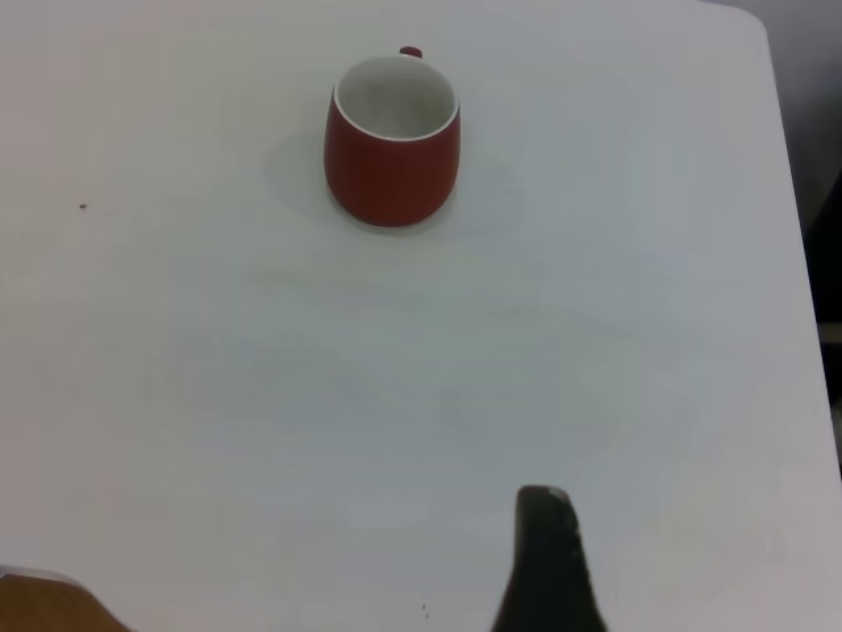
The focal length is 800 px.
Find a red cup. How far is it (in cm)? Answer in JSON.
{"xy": [392, 152], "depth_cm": 50.8}
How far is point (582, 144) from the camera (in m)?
0.624
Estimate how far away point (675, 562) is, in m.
0.467
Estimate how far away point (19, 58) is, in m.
0.625
